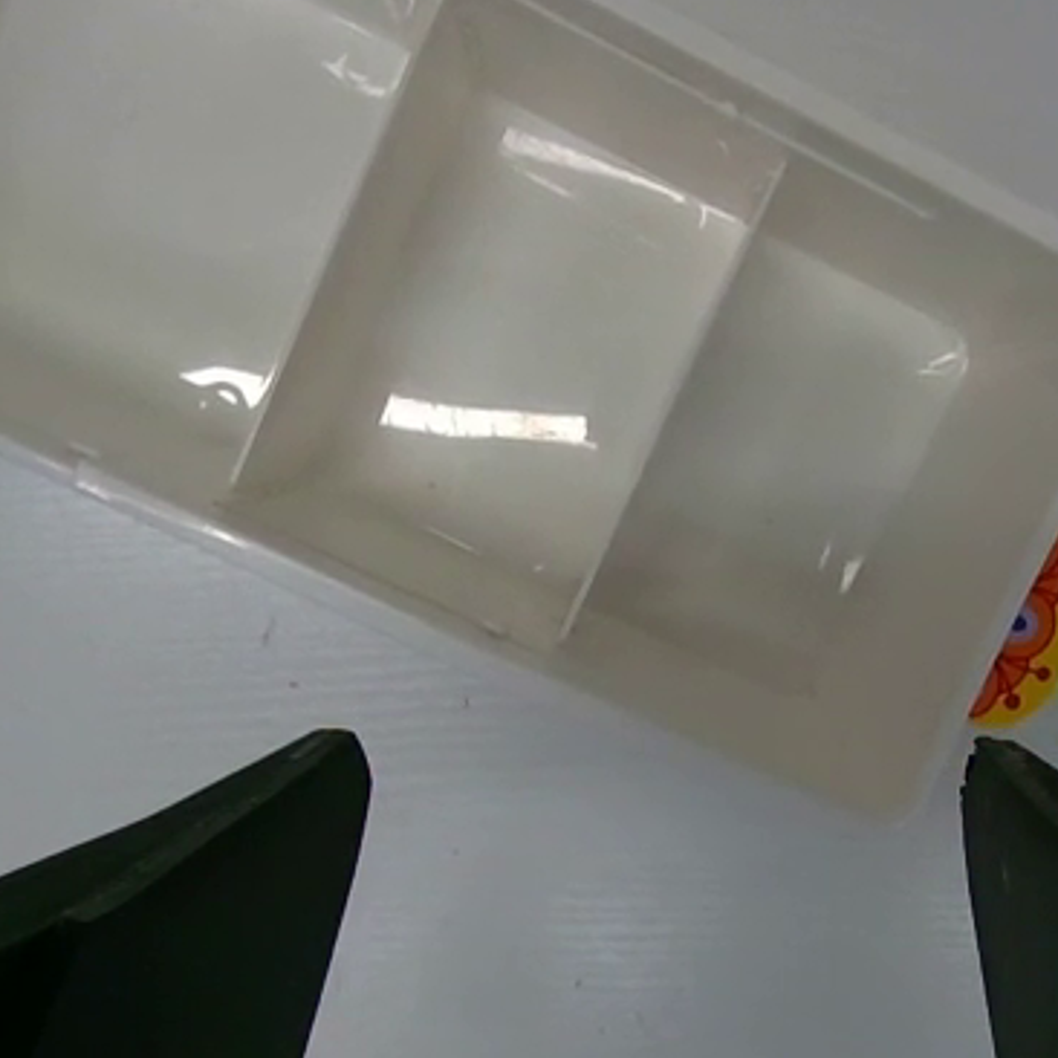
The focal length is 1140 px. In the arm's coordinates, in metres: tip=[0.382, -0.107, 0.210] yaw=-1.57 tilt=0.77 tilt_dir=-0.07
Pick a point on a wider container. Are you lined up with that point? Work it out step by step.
Wider container: at (385, 255)
Spot straight below the gripper: (627, 616)
Offset right in the image ≈ -0.068 m
Offset up in the image ≈ 0.101 m
Image right, in the arm's axes = (cos(yaw), sin(yaw)) = (cos(-1.57), sin(-1.57)) = (0.001, -1.000)
Image up, in the arm's axes = (-sin(yaw), cos(yaw)) = (1.000, 0.001)
Move = offset right · image right + offset up · image up = -0.068 · (0.001, -1.000) + 0.101 · (1.000, 0.001) = (0.101, 0.068) m
New position = tip + move = (0.382, -0.107) + (0.101, 0.068) = (0.483, -0.039) m
Distance to move = √(0.101² + 0.068²) = 0.122 m
Lined up (within 0.02 m)? 0.122 ≥ 0.02, so no
